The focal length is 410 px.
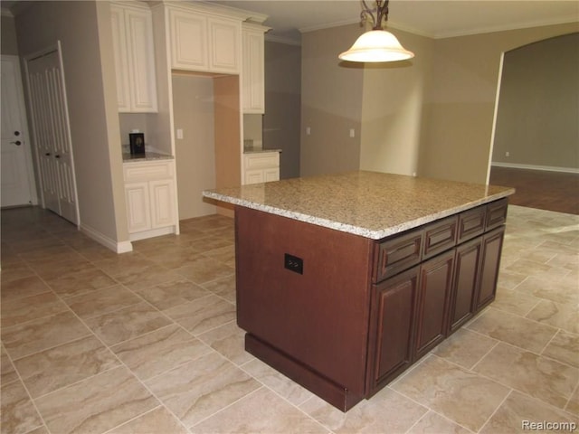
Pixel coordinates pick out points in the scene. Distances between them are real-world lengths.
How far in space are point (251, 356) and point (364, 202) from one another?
1167mm

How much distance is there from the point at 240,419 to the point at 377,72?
5.25 metres

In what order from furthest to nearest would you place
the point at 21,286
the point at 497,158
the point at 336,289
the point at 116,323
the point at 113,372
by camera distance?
the point at 497,158
the point at 21,286
the point at 116,323
the point at 113,372
the point at 336,289

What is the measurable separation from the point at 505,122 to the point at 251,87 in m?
8.24

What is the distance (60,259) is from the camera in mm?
4133

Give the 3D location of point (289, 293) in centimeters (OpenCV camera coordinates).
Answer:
(0, 41, 224)

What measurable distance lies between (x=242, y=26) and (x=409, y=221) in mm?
4171

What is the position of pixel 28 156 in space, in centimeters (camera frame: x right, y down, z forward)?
(-397, -91, 627)

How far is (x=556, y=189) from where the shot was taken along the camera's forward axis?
7.99 meters

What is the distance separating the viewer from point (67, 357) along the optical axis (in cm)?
251

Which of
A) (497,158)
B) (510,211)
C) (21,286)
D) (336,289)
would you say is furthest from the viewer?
(497,158)

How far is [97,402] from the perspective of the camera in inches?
83.1

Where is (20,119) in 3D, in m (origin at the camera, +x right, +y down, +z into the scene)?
(-3.96, -1.43, 6.07)

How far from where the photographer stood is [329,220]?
6.16ft

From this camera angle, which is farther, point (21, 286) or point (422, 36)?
point (422, 36)

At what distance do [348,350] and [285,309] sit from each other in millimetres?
441

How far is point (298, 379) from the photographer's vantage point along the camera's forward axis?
229 cm

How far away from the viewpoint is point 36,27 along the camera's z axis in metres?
5.18

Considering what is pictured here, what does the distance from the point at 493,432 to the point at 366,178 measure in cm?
183

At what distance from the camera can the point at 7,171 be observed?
612 cm

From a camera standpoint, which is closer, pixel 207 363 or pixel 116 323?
pixel 207 363

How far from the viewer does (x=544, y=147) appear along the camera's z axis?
10344 mm

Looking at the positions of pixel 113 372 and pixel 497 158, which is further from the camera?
pixel 497 158
